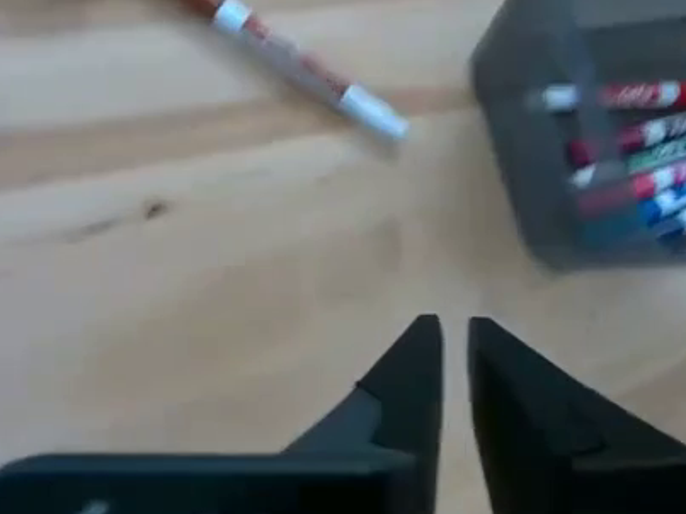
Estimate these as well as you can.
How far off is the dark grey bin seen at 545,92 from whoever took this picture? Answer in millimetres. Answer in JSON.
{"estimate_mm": 208}

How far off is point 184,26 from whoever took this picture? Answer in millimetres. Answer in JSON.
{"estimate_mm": 226}

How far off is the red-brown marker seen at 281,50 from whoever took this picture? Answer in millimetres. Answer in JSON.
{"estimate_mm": 231}

